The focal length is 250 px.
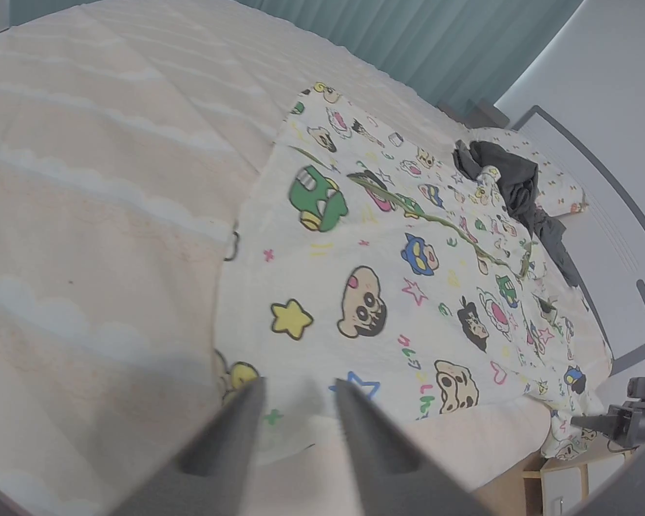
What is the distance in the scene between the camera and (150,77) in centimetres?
18.0

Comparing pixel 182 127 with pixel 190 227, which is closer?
pixel 190 227

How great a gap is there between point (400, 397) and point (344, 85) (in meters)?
0.59

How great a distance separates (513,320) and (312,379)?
28.1 centimetres

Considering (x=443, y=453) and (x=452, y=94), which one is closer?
(x=443, y=453)

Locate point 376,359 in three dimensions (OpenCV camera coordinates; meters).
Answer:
(0.030, 0.055, 0.132)

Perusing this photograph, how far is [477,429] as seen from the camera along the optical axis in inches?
6.17

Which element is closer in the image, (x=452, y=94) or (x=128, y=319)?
(x=128, y=319)

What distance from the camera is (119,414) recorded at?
0.229ft

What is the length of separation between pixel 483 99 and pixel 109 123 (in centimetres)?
223.3

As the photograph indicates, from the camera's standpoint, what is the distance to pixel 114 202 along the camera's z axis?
0.11 meters

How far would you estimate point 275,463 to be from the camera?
0.299ft

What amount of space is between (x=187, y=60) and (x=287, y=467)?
0.42 m

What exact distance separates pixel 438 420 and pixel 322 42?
118.9 cm

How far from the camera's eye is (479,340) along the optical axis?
203mm

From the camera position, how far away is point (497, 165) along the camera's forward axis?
58.3cm

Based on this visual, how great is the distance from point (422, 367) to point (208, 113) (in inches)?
10.48

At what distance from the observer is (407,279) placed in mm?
184

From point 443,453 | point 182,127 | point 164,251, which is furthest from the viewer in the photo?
point 182,127

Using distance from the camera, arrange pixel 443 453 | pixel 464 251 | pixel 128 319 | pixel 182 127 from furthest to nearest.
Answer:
pixel 464 251 → pixel 182 127 → pixel 443 453 → pixel 128 319

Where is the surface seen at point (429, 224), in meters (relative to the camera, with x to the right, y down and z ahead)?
(0.113, -0.035, 0.255)

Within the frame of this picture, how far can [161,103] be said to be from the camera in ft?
0.56

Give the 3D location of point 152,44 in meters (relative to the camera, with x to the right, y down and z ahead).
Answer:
(-0.233, -0.303, 0.235)
